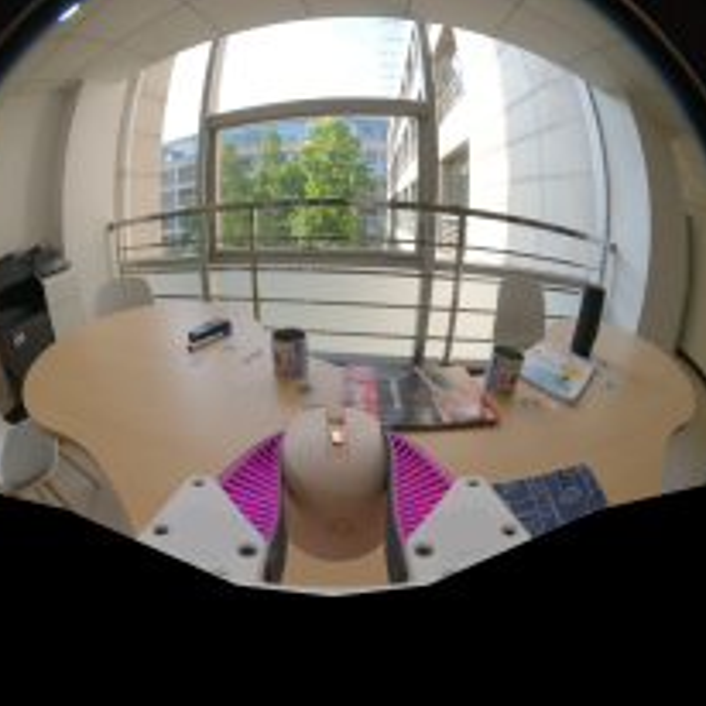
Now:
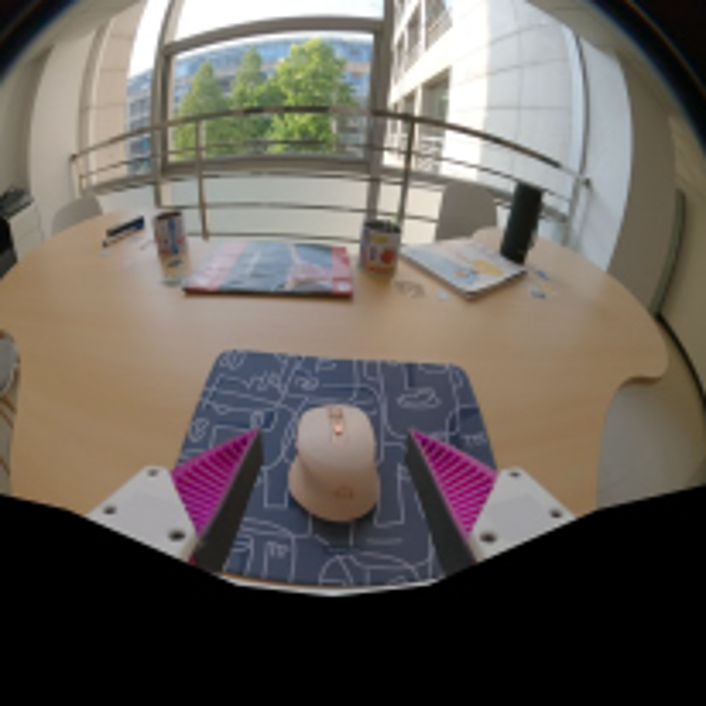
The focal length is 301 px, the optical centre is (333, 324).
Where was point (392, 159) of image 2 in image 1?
[443, 253]
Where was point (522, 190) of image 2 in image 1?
[589, 291]
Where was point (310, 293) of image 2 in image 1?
[466, 423]
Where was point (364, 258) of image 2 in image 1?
[494, 382]
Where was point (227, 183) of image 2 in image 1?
[282, 277]
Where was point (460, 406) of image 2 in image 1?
[592, 491]
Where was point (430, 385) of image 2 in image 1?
[573, 483]
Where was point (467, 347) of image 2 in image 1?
[583, 447]
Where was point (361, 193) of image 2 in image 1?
[415, 289]
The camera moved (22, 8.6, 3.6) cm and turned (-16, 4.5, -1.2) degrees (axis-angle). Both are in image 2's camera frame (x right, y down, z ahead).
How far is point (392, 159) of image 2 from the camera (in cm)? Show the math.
Same point in image 1: (443, 253)
Lens distortion: too large to triangulate
Depth ~ 162.0 cm
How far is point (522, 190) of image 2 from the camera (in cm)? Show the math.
Same point in image 1: (589, 291)
Lens distortion: too large to triangulate
Depth ~ 58.1 cm
